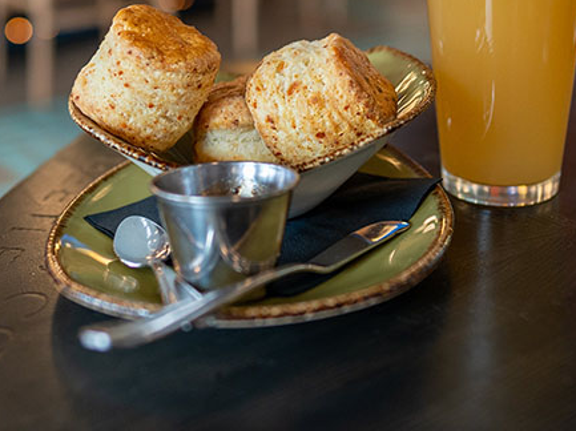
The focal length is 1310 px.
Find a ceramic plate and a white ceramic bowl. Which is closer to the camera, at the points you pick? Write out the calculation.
Ceramic plate: at (314, 302), depth ≈ 52.8 cm
White ceramic bowl: at (318, 169), depth ≈ 60.2 cm
Compare the depths: 52.8 < 60.2
Closer to the camera: ceramic plate
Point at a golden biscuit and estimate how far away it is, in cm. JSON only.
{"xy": [148, 76], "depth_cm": 63.2}
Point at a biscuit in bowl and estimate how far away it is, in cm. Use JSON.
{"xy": [318, 100], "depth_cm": 61.9}
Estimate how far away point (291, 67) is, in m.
0.629
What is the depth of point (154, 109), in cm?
63.6
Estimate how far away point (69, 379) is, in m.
0.517
